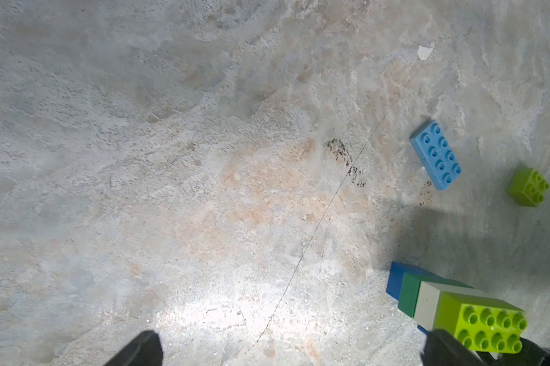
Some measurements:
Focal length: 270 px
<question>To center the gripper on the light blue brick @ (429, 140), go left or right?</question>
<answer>right</answer>
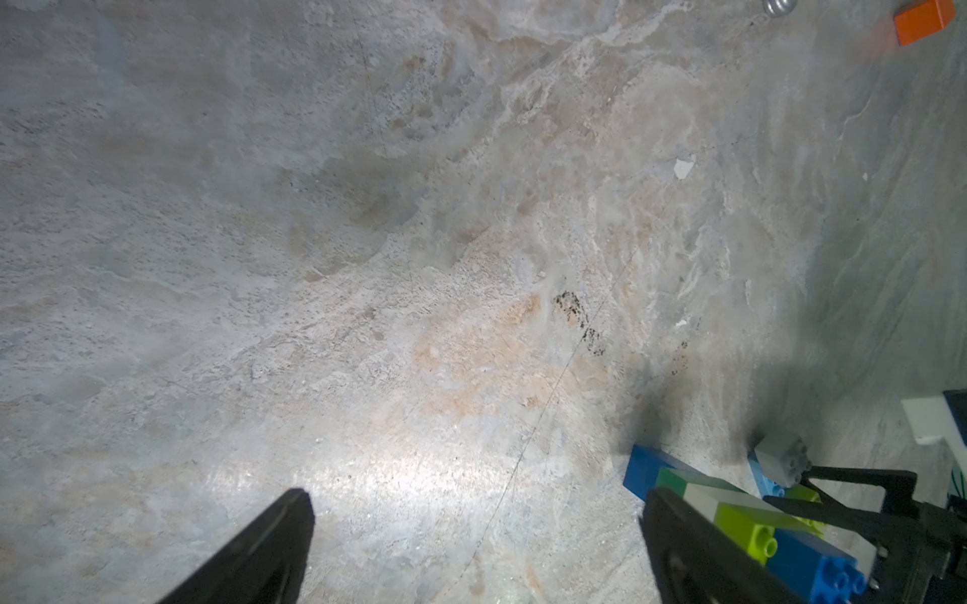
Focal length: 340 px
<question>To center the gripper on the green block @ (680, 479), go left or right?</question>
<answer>right</answer>
